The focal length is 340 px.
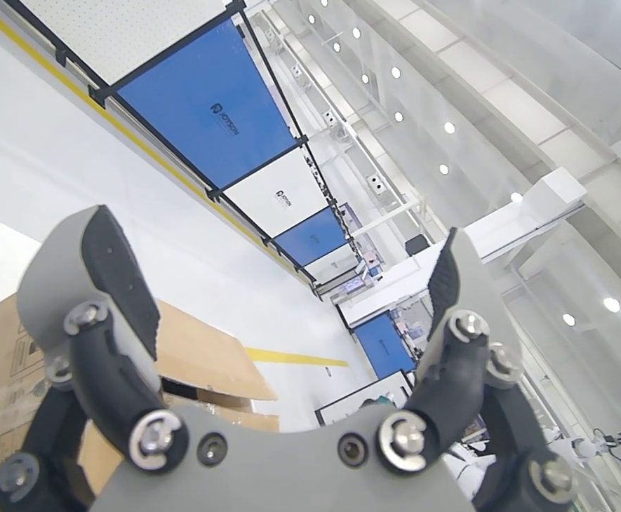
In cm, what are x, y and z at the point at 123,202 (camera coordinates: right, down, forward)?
(-104.7, -29.6, 176.6)

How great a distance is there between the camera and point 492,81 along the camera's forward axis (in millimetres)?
6064

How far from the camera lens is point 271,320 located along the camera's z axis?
3.275m

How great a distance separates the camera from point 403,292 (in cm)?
692.0

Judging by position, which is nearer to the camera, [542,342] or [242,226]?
[242,226]

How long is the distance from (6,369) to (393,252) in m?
7.928

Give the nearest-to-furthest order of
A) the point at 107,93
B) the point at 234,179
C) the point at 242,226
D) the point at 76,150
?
the point at 76,150 → the point at 107,93 → the point at 234,179 → the point at 242,226

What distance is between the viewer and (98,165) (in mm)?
1693

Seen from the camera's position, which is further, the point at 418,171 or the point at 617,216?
the point at 418,171

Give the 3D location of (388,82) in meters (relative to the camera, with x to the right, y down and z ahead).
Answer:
(1.851, -4.084, 7.566)

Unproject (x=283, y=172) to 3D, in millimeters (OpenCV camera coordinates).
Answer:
(-280, -883, 3445)

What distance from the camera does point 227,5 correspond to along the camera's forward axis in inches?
74.20

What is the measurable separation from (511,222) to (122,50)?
674.3 centimetres

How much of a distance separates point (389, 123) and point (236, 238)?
20.449 feet

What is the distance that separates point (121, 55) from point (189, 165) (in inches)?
42.82

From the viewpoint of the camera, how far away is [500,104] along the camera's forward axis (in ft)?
19.700

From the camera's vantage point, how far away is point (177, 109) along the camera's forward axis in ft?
7.657

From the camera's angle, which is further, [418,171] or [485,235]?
[418,171]

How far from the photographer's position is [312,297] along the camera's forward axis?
587.3cm

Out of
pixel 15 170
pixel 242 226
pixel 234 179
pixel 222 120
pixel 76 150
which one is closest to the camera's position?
pixel 15 170

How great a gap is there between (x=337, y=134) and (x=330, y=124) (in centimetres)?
27.1

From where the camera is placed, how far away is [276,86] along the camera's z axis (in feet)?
8.409

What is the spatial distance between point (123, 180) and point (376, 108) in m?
7.451
